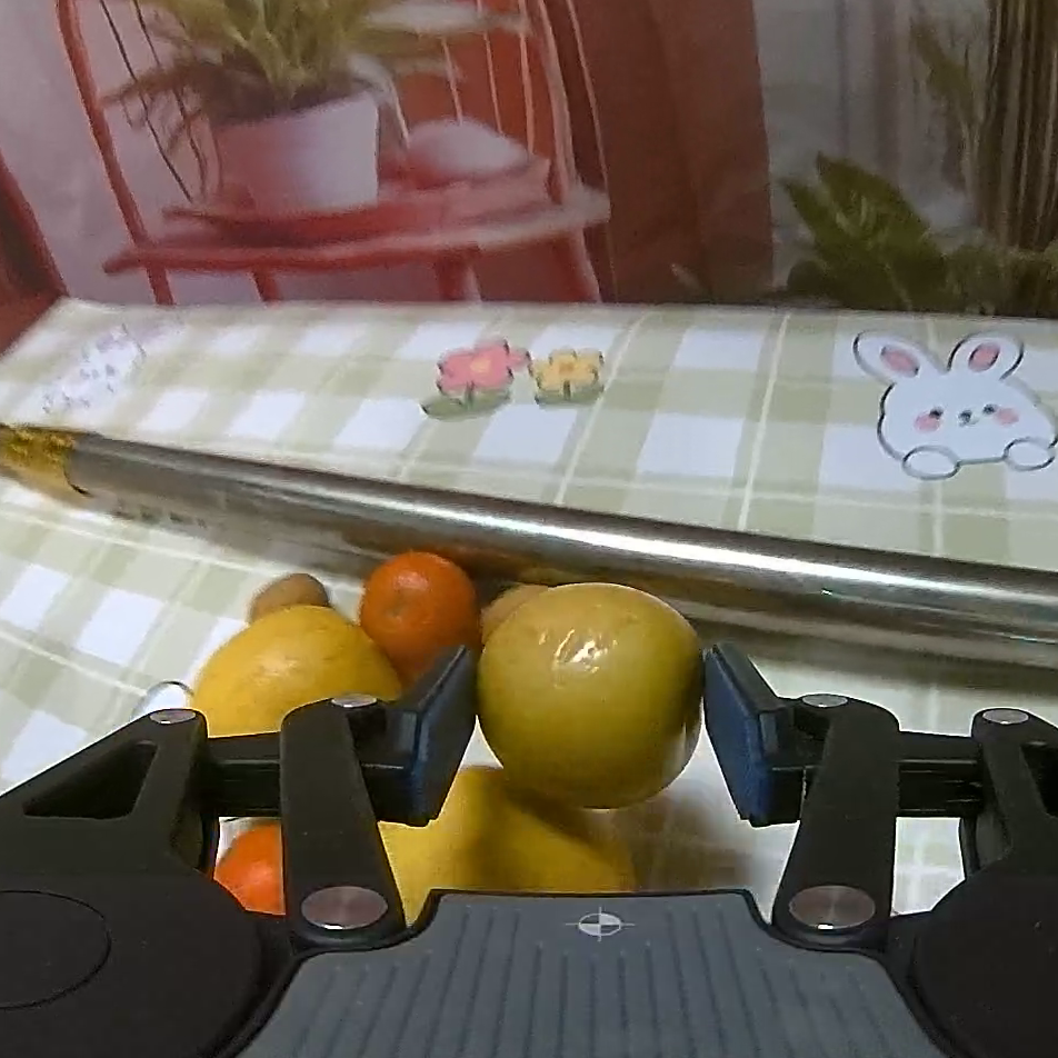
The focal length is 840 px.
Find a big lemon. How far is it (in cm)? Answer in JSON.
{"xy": [587, 674], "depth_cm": 13.0}
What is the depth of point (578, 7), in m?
0.456
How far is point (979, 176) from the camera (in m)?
0.472
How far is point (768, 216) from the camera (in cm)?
53.8
